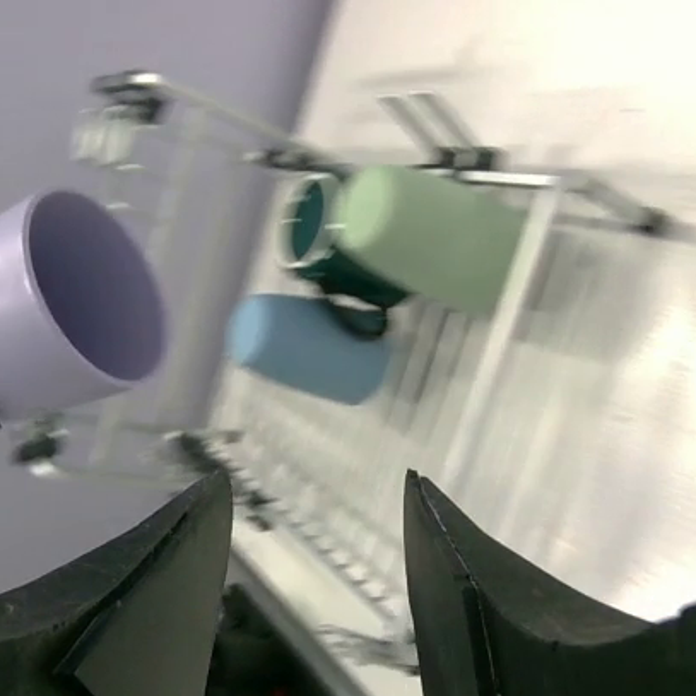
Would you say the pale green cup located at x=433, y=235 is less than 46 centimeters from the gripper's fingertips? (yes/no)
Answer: Yes.
